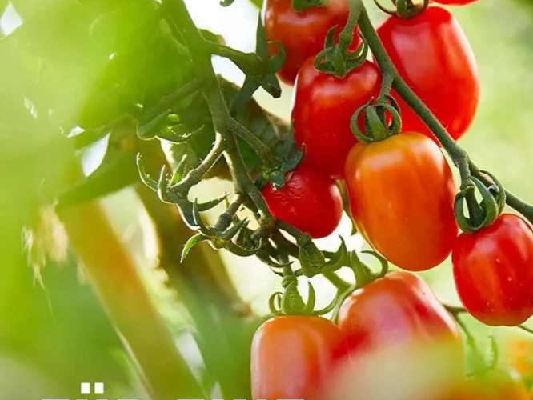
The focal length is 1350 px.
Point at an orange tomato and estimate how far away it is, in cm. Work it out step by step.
Pixel: (402, 199)
Endpoints: (382, 142), (428, 268)
Apparent size = sqrt((428 - 382)^2 + (268 - 142)^2) = 134 px
Physical size: about 3.6 cm
Distance from the camera = focal length * physical size / apparent size = 1350 * 3.6 / 134 = 36.3 cm
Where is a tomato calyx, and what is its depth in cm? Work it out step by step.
Pixel: (475, 208)
Endpoints: (461, 230), (494, 178)
Apparent size = sqrt((494 - 461)^2 + (230 - 178)^2) = 62 px
Physical size: about 1.6 cm
Distance from the camera = focal length * physical size / apparent size = 1350 * 1.6 / 62 = 34.8 cm
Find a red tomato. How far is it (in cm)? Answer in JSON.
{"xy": [405, 343], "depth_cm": 39.7}
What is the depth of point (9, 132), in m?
0.346
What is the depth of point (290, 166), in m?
0.380
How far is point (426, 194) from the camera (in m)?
0.362
